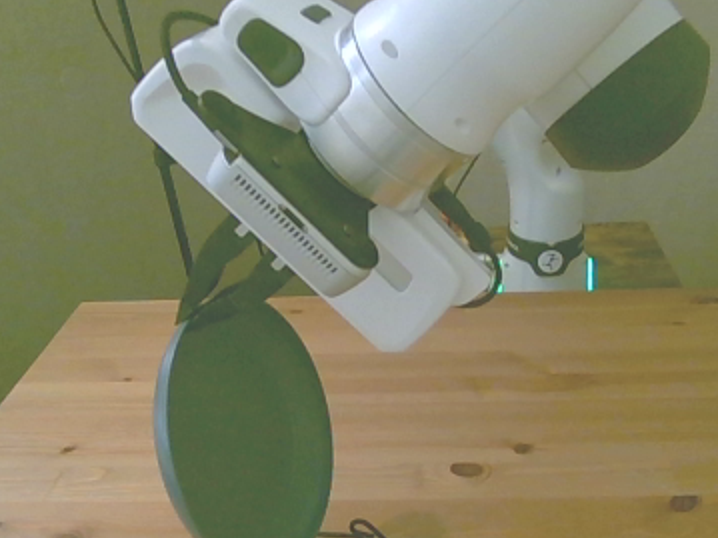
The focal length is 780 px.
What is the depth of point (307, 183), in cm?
41.4
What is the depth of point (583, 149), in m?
0.435
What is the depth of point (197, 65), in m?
0.385
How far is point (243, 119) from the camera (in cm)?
40.2
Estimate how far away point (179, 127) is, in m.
0.410
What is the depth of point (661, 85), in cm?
40.7
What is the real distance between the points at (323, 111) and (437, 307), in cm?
12.5
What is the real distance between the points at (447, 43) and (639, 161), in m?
0.154
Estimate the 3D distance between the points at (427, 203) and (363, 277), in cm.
5.5
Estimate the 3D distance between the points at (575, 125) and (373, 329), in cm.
16.0
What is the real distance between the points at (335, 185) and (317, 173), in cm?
1.1
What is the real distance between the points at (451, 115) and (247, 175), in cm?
12.4
